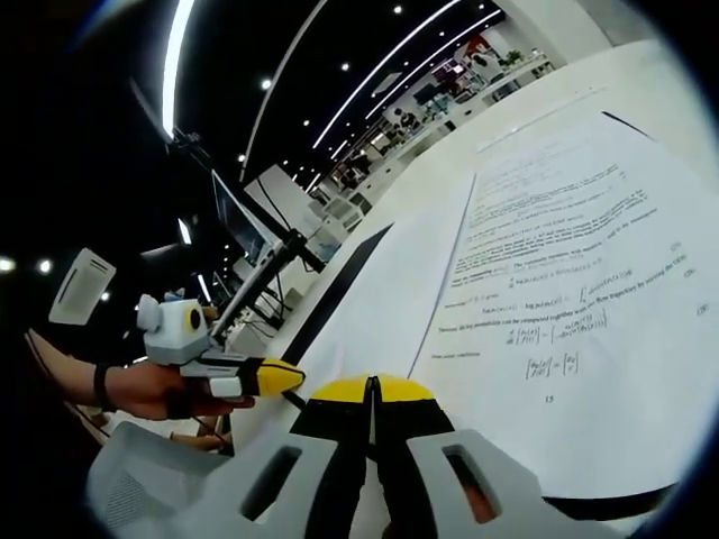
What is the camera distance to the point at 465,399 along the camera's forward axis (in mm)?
81

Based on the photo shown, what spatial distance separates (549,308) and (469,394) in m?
0.049

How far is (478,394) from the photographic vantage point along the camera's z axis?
0.257ft

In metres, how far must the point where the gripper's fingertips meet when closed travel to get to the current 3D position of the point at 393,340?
0.036

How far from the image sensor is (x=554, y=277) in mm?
84

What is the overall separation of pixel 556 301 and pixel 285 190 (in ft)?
16.516

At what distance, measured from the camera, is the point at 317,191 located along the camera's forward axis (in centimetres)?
523.6

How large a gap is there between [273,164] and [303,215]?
1.619 m

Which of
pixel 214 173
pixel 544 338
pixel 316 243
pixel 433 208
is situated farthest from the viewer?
pixel 316 243

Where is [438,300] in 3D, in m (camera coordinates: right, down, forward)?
(0.045, 0.016, 0.148)

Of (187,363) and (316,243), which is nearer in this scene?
(187,363)

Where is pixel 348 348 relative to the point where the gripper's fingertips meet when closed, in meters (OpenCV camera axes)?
(-0.021, 0.001, 0.071)

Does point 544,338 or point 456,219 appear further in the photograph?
point 456,219

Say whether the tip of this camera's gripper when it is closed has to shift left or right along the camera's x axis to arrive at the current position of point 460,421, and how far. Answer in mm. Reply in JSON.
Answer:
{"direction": "right", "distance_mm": 32}

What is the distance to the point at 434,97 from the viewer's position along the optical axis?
4.203 meters

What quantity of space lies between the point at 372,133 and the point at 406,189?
18.103 ft

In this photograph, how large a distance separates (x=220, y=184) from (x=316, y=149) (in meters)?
5.534

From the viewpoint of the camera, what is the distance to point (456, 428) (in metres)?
0.073

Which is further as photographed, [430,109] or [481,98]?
[430,109]

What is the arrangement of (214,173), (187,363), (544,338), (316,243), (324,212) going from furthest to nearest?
1. (316,243)
2. (324,212)
3. (214,173)
4. (187,363)
5. (544,338)

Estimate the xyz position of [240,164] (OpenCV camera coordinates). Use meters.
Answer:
(-2.363, -2.051, 3.609)

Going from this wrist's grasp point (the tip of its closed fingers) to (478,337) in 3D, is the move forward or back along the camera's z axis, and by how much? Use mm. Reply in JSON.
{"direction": "back", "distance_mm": 25}

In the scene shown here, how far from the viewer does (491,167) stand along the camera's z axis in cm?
23.2

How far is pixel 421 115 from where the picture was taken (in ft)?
14.908

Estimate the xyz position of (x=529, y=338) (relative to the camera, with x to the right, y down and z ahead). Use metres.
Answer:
(0.064, 0.025, 0.077)

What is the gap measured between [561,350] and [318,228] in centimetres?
433.3

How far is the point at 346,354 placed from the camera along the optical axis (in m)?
0.192
